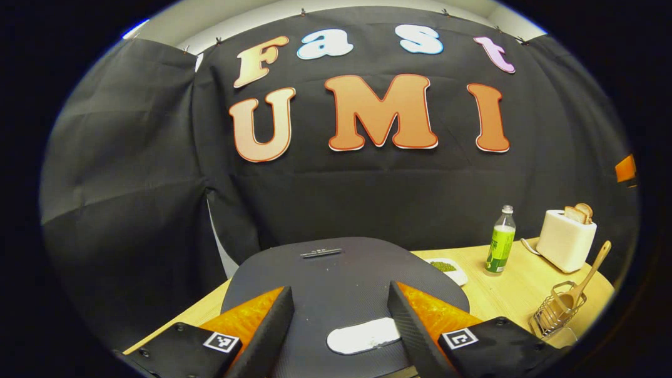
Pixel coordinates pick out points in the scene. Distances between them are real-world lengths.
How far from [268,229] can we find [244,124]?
539 millimetres

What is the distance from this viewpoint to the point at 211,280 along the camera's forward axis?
807mm

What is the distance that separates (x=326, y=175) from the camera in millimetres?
687

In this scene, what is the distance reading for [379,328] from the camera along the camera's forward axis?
3.84 inches

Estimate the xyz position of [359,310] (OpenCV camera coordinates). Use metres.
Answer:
(0.017, 0.100, 0.121)

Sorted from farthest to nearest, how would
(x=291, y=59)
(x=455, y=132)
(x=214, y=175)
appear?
(x=214, y=175) > (x=291, y=59) > (x=455, y=132)

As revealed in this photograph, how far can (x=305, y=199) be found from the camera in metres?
0.728

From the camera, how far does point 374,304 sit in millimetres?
126

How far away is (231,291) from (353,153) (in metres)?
0.583

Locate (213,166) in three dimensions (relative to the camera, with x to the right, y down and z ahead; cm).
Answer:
(-61.3, -13.8, 86.1)

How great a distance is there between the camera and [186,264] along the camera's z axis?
0.673m

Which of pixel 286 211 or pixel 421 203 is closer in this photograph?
pixel 421 203

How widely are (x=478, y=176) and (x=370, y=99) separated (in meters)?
0.476

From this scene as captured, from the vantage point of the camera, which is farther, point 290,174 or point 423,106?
point 290,174

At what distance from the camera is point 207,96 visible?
2.585ft

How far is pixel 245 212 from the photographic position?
941mm

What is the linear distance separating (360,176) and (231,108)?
0.657 metres
